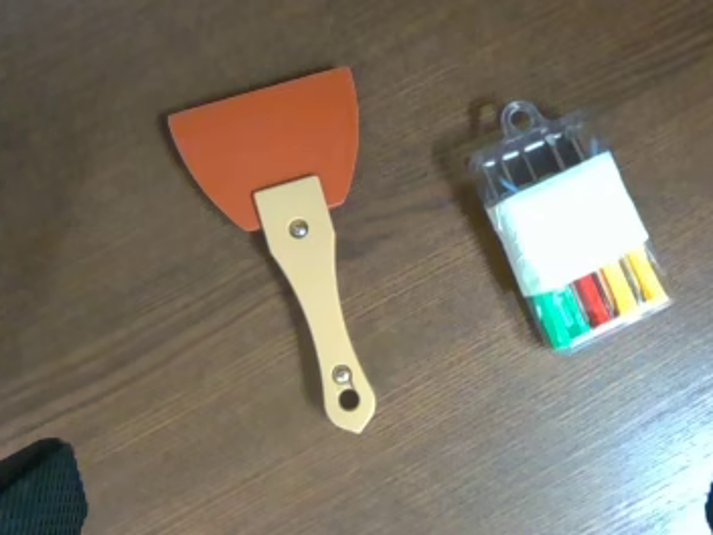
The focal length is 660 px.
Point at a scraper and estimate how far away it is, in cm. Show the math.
Location: (266, 142)
Edge pixels: (257, 90), (351, 430)
Apparent size = √((351 - 257)² + (430 - 90)²) = 353 px
True size ≈ 18.1 cm
Depth = focal length × true size / apparent size = 660 × 18.1 / 353 = 33.8 cm
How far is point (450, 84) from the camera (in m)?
0.366
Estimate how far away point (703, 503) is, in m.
0.338
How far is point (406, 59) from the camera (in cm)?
36.8
